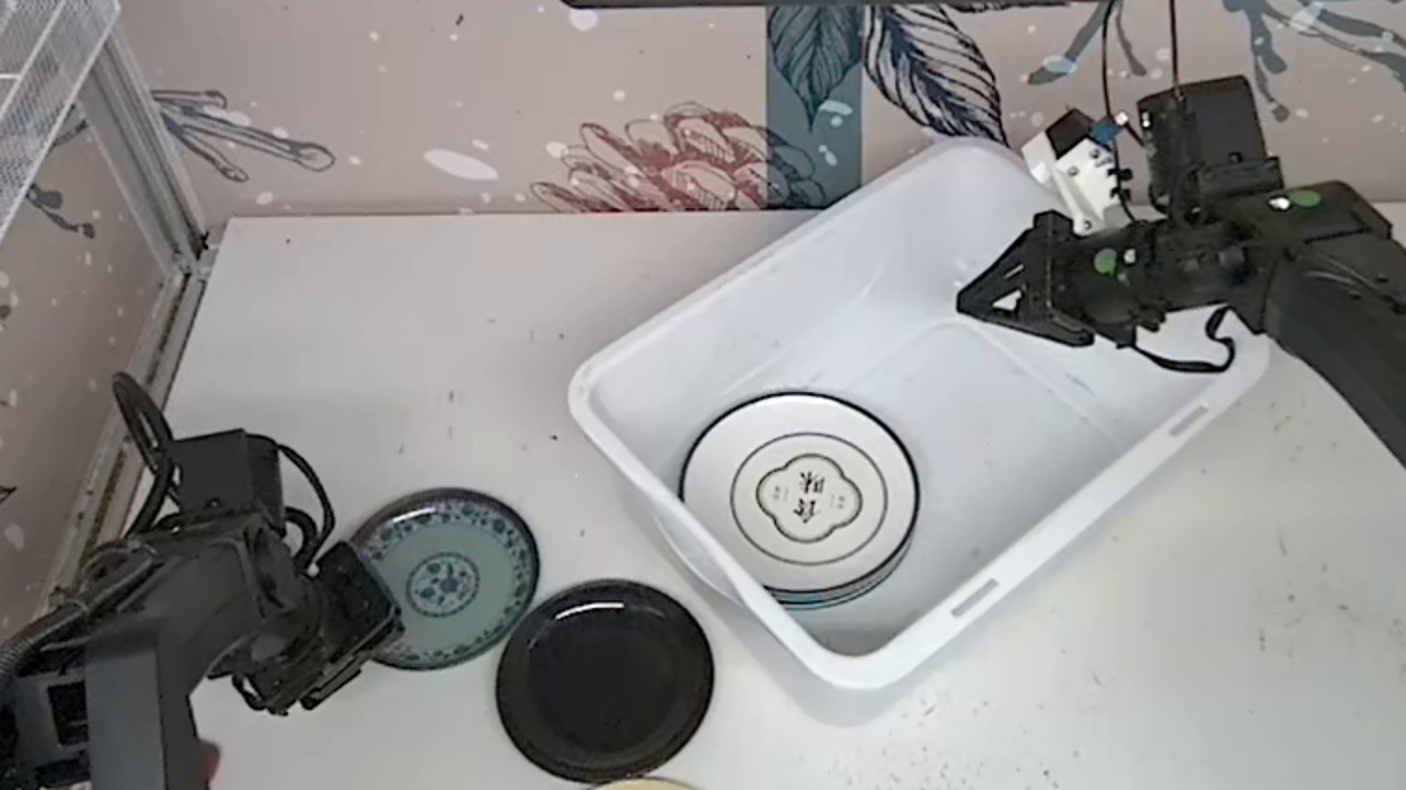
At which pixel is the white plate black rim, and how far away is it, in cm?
(816, 495), 102.3 cm
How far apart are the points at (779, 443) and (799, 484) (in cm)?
4.1
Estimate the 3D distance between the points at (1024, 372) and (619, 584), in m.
0.384
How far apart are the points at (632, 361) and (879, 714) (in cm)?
30.0
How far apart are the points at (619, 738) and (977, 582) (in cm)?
26.7
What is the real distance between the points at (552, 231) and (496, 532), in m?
0.342
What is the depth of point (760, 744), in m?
0.922
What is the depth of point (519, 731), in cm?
91.2
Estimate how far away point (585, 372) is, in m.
0.943
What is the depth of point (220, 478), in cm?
78.3
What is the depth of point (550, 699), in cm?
93.3
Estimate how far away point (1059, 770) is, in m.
0.912
